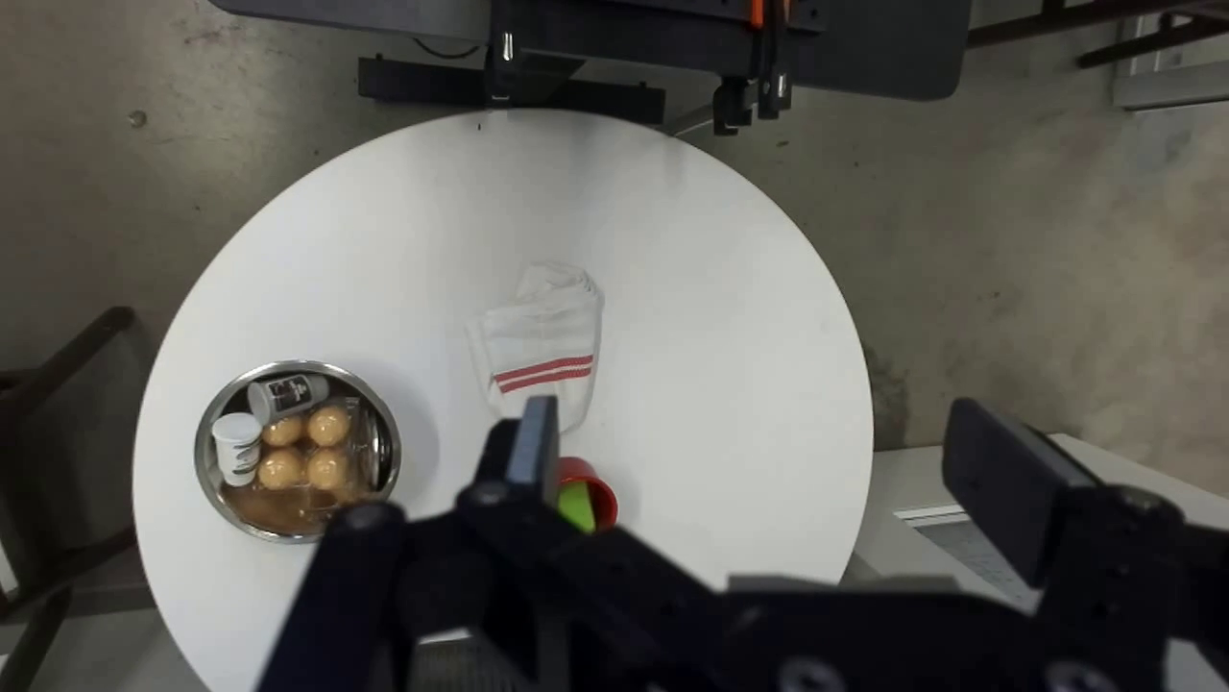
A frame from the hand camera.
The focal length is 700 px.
white round table position in the image	(719,335)
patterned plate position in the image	not in frame
folded white cloth (x, y)	(542,335)
pixel of the bowl	(389,432)
